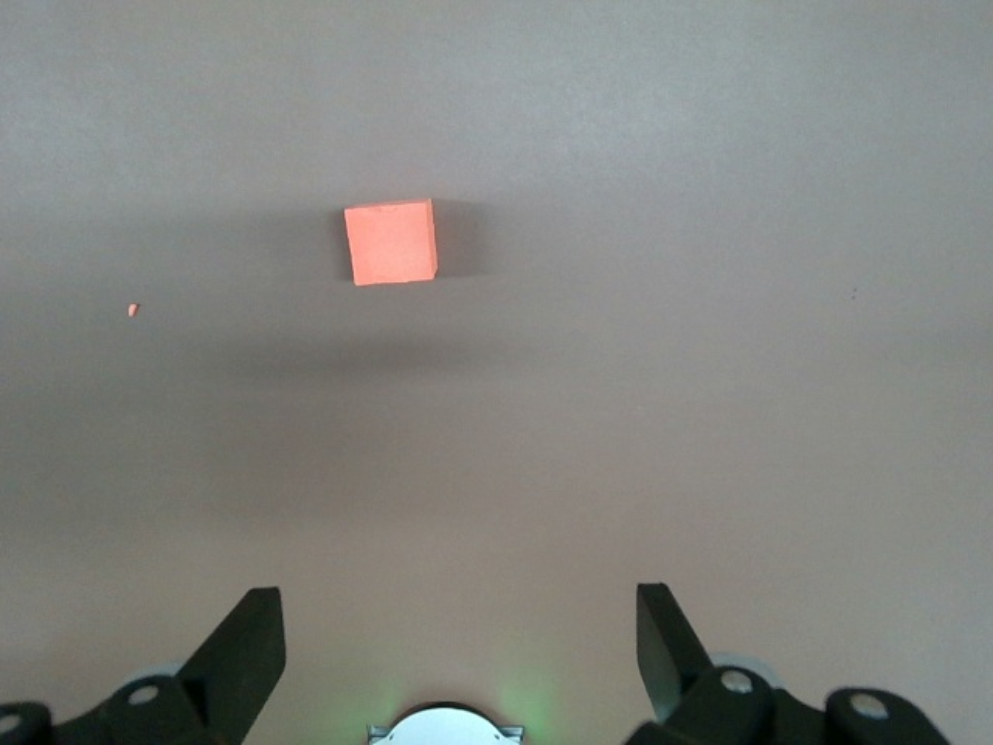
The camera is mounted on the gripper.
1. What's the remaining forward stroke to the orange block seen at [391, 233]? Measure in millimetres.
313 millimetres
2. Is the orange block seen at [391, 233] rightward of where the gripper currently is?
no
